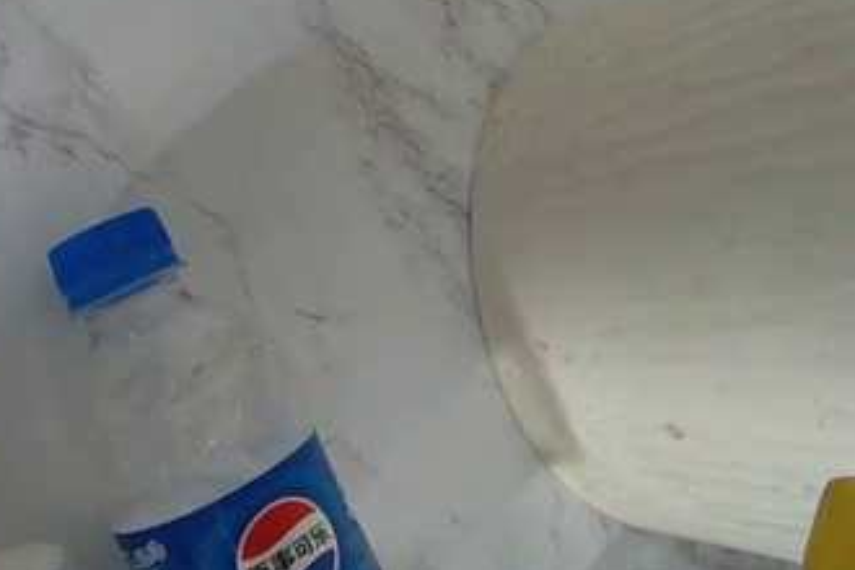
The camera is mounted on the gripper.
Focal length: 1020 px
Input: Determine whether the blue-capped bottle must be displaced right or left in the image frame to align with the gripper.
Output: right
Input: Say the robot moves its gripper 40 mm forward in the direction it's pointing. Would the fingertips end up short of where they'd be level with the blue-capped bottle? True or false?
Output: true
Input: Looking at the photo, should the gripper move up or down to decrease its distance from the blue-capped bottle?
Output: down
